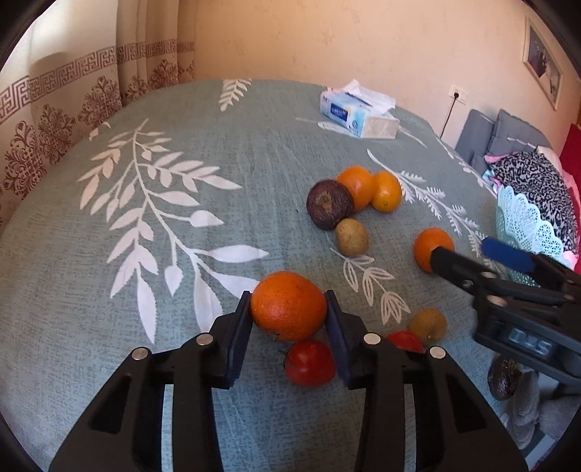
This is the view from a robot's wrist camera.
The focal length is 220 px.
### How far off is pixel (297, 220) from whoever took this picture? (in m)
0.185 metres

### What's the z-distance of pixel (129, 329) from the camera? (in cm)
10.5 centimetres

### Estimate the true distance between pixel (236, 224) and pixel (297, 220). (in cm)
5.0 centimetres

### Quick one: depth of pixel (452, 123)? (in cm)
104.2 centimetres

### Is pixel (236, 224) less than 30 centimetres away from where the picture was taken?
yes

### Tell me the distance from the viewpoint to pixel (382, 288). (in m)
0.152 metres

